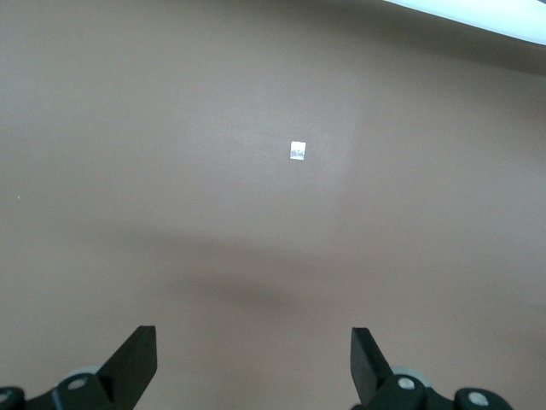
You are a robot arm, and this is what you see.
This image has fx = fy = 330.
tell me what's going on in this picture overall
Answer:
a robot's gripper is pointed at a plain, beige-grey surface that's nearly empty. there's just a little white label-like piece on it, and a bright pale area shows in the top right corner. some soft shadows fall across the surface.
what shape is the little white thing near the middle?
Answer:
it's roughly rectangular.
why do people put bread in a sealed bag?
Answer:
it keeps the bread from drying out and going stale too quickly.
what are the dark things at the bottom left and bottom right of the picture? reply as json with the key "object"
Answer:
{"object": "gripper fingers"}
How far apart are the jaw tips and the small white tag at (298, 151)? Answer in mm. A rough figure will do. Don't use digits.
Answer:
Four hundred thirty-seven millimetres.
